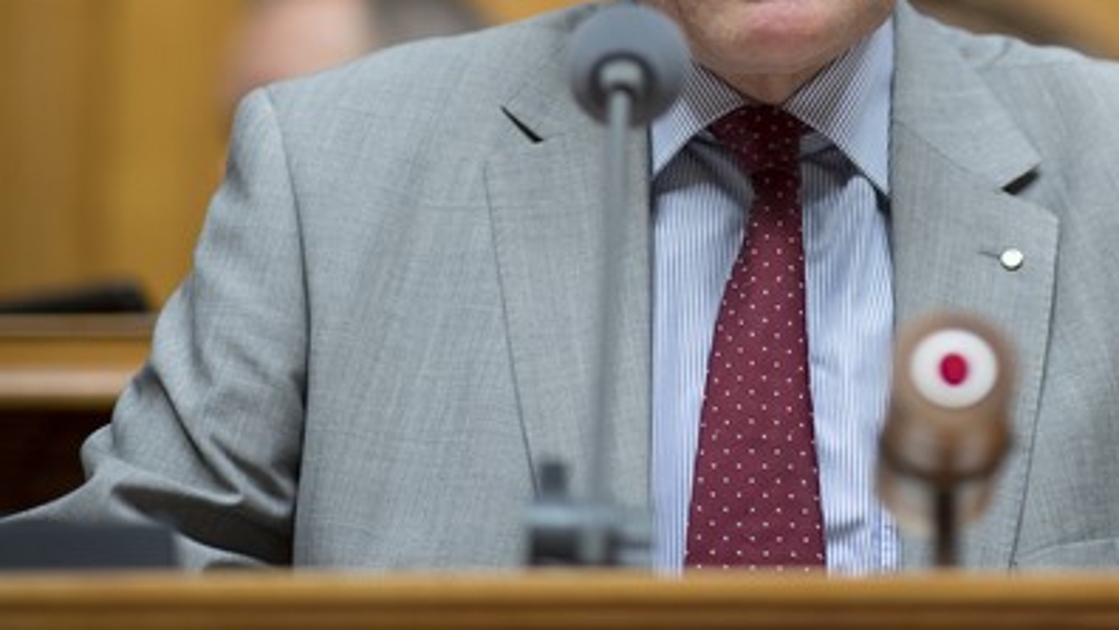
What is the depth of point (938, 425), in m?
4.103
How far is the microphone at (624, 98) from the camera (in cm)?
422.8
